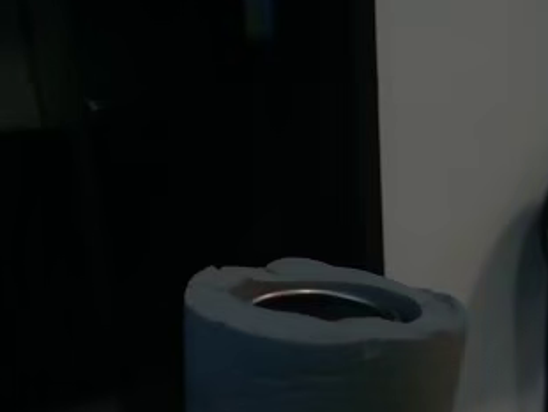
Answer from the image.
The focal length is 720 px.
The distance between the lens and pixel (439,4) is 0.896 metres.
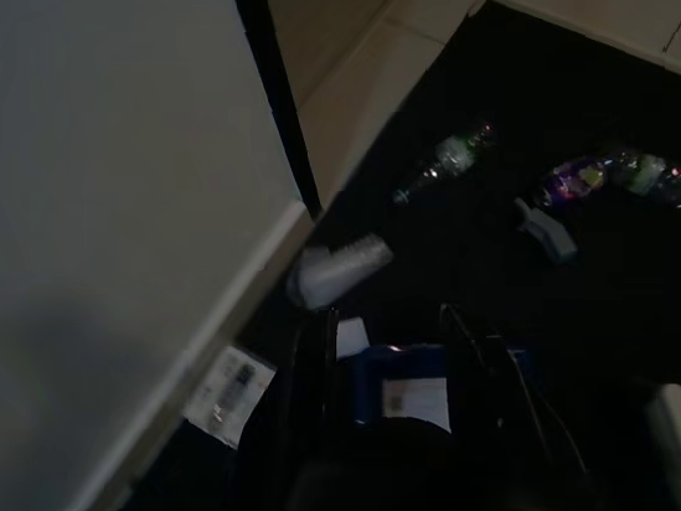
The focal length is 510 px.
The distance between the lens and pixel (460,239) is 0.803 metres.
